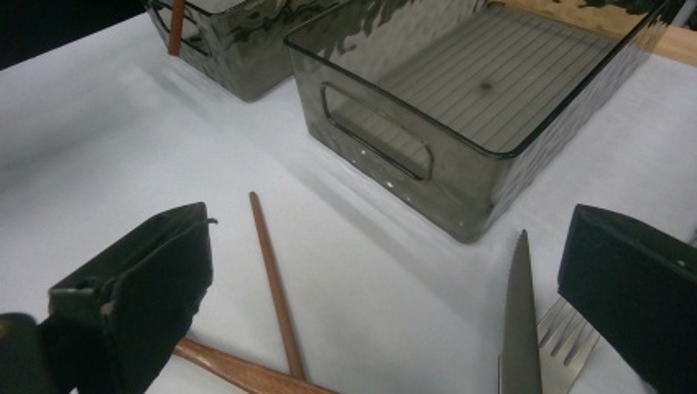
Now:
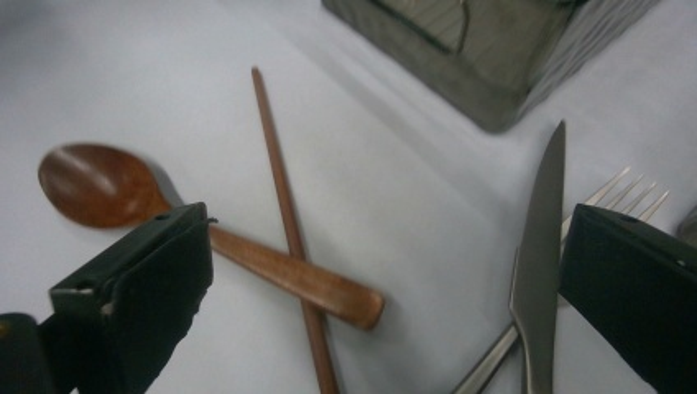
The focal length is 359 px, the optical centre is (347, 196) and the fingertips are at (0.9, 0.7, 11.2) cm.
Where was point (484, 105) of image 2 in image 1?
[455, 218]
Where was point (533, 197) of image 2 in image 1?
[508, 301]
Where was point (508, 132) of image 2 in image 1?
[480, 240]
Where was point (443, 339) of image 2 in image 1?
out of view
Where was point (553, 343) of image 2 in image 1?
out of view
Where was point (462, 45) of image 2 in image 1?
[431, 174]
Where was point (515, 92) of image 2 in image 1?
[481, 209]
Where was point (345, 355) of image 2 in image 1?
out of view
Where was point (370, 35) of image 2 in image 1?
[352, 160]
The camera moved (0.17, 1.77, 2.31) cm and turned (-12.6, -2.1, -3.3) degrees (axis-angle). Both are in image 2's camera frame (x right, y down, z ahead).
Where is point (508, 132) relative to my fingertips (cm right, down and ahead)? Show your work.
In image 1: (480, 240)
Lens distortion: small
Corrected for the turn = (480, 240) rotated by (12.6, 2.1, 3.3) degrees = (494, 169)
Shift in y = 169 - 132 = 37 px
Pixels from centre = 169 - 196 = -27 px
Depth = (focal length × move down - pixels from centre × move ahead) / shift = (359 × 1.77 - (-27) × 2.31) / 37 = (635.43 - (-62.37)) / 37 = 697.8 / 37 = 18.9 cm
Right of the camera = (x - centre x) × depth / focal length = (508 - 347) × 18.9 / 359 = 8.5 cm
Down from the camera = (y - centre y) × depth / focal length = (132 - 196) × 18.9 / 359 = -3.4 cm
Offset = (right, down, depth) - fingertips = (8.5, -3.4, 18.9) - (0.9, 0.7, 11.2) = (7.6, -4.1, 7.7) cm
If I closed now, would that point be between the fingertips? no
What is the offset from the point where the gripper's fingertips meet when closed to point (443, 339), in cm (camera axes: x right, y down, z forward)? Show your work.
In image 1: out of view, so can't triangulate
Estimated depth ≈ 14.5 cm
Right of the camera = (x - centre x) × depth / focal length = (443 - 347) × 14.5 / 359 = 3.9 cm
Down from the camera = (y - centre y) × depth / focal length = (339 - 196) × 14.5 / 359 = 5.8 cm
Offset = (right, down, depth) - fingertips = (3.9, 5.8, 14.5) - (0.9, 0.7, 11.2) = (3.0, 5.1, 3.3) cm
If I closed now, would that point be between the fingertips? no
